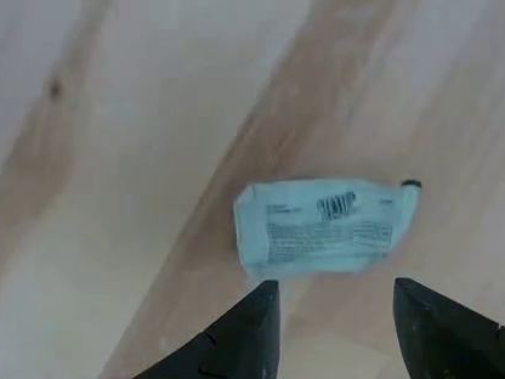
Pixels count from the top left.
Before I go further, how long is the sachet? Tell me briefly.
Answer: Approximately 0.060 m.
